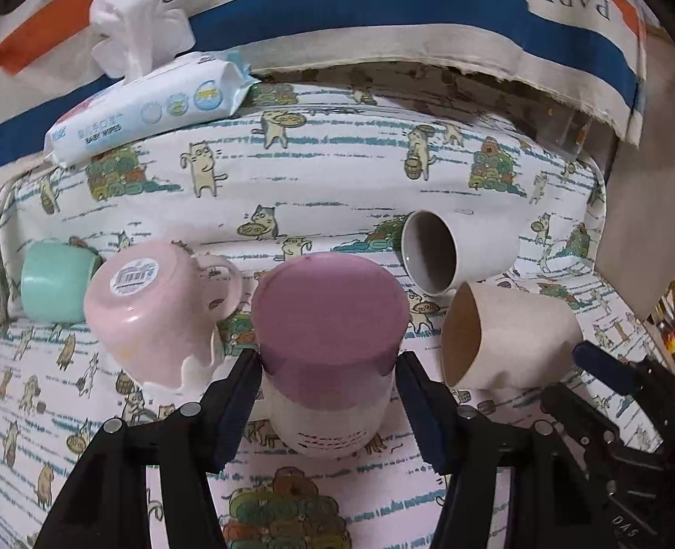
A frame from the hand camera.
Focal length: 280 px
**Question:** is the surface at (367, 348) more distant from the lens than the pink mug at (154, 307)
Return a boolean.
**Answer:** false

**Question:** Say the depth of the surface at (390, 321). [centimetres]
**Answer:** Depth: 10.3 cm.

**Question:** Pick the nearer of the surface at (555, 378) and the surface at (355, 426).
**Answer:** The nearer one is the surface at (355, 426).

**Question:** Any idea how far the pink mug at (154, 307) is from the surface at (480, 114) in centimetres?
**Answer:** Just about 43.8 cm.

